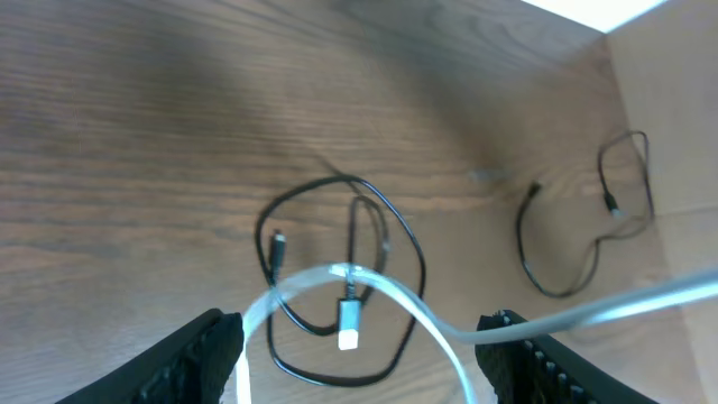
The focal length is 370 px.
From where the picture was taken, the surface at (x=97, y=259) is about 243 mm away.
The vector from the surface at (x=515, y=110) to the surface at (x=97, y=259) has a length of 540 mm.
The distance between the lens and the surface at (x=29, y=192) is 231 mm.
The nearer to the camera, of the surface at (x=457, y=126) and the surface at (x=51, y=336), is the surface at (x=51, y=336).
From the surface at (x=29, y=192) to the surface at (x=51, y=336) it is 92 mm.
